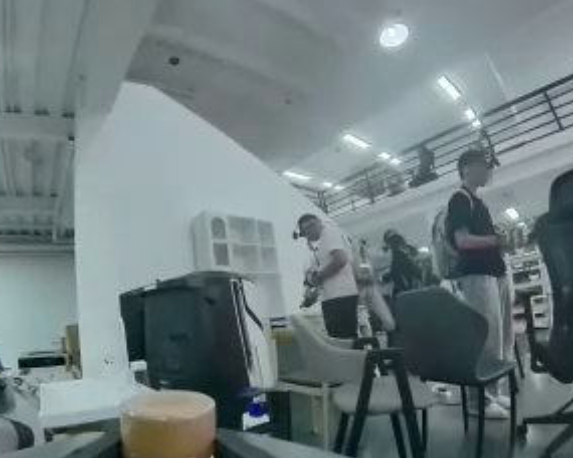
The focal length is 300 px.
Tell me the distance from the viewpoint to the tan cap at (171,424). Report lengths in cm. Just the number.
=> 7.8
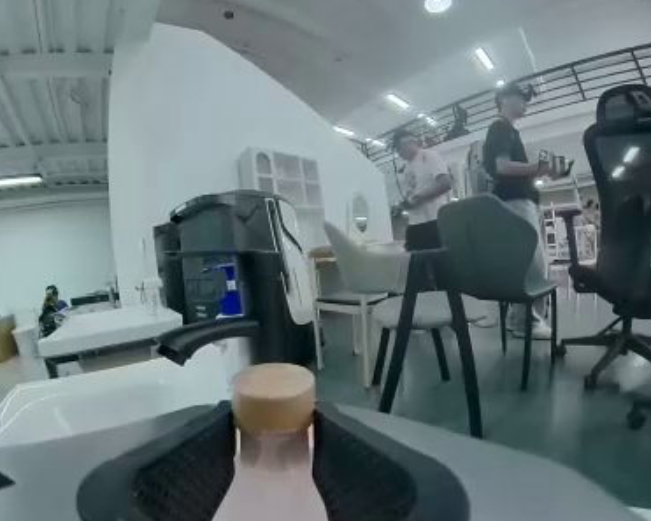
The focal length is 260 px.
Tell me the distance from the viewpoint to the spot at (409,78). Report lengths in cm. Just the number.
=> 571.0
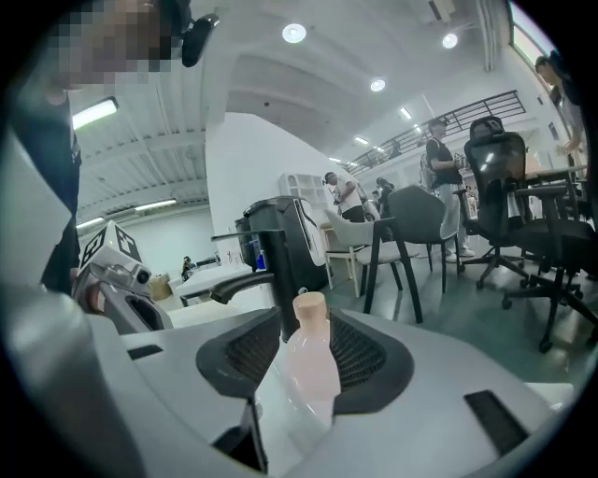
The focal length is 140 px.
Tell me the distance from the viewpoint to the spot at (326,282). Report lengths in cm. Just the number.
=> 151.4
